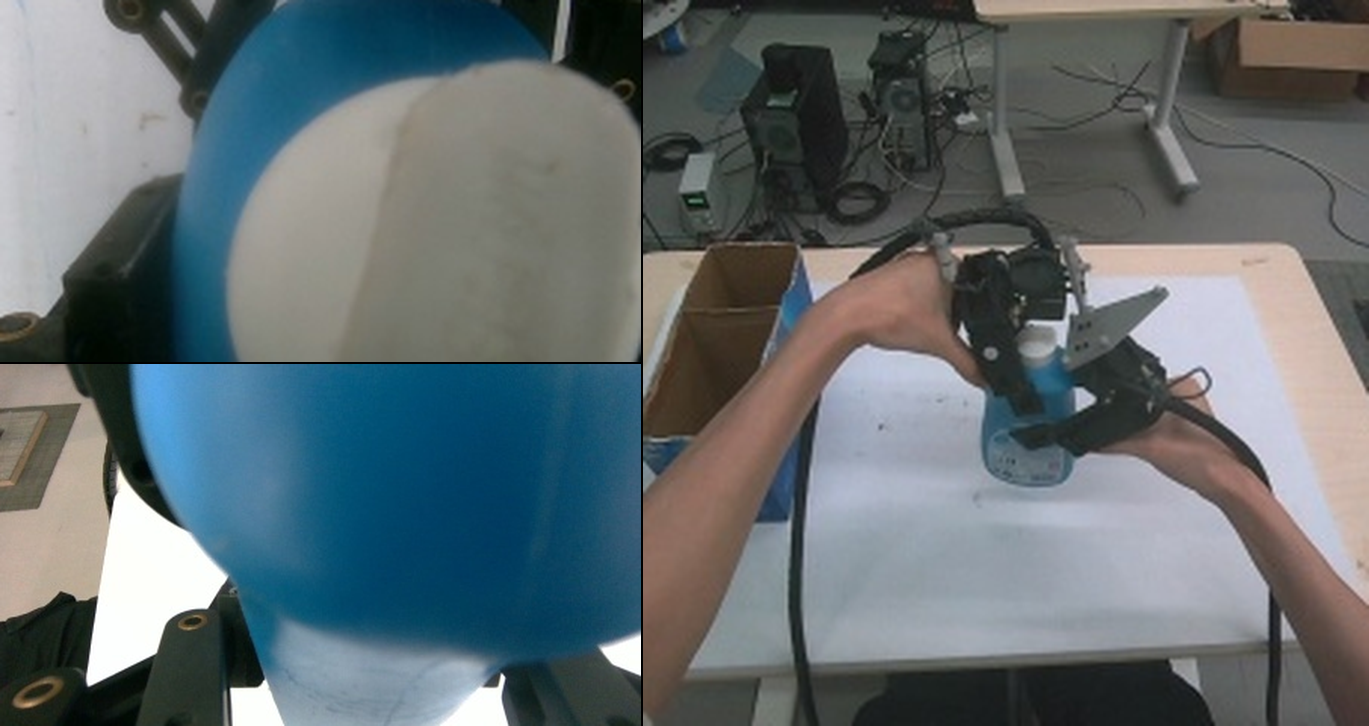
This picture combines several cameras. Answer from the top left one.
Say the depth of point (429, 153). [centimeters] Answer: 5.5 centimeters or so.
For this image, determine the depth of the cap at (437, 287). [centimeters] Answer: Close to 5.6 centimeters.
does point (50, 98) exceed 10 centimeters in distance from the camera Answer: yes
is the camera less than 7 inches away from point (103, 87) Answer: no
